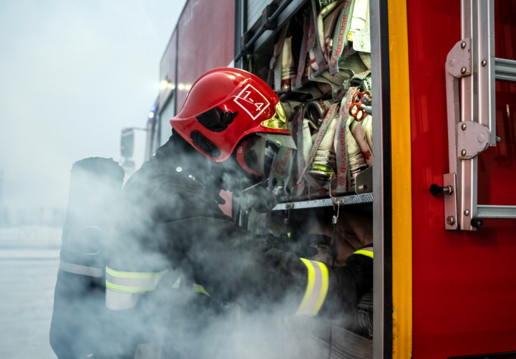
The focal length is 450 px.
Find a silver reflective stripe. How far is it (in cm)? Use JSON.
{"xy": [314, 288], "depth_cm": 100.9}
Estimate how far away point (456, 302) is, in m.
0.918
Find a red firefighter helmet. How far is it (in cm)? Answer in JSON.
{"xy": [231, 114], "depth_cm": 131.6}
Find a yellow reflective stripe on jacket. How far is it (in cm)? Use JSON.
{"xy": [132, 280], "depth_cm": 110.3}
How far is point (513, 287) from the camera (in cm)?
95.2
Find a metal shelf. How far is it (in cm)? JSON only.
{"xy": [327, 202], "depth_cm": 131.7}
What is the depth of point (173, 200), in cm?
105.1
